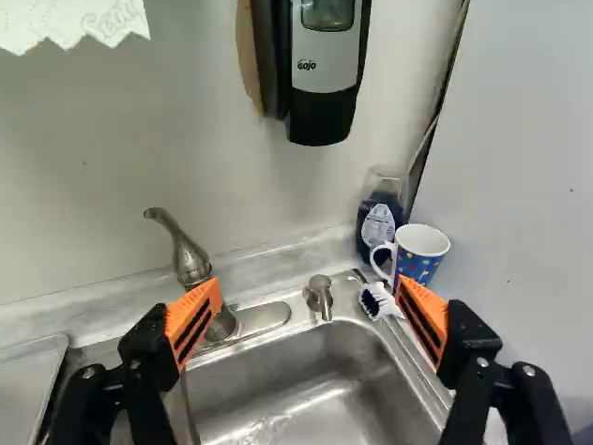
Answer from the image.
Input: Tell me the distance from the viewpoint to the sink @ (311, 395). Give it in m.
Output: Its depth is about 0.472 m.
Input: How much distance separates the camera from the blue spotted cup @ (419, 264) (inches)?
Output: It's about 14.3 in away.
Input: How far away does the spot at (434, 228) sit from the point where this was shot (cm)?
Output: It's 40.6 cm away.
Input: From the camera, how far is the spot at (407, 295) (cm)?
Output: Roughly 15.5 cm.
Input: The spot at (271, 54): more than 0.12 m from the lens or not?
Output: yes
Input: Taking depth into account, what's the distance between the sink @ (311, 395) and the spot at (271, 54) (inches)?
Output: Approximately 23.8 in.
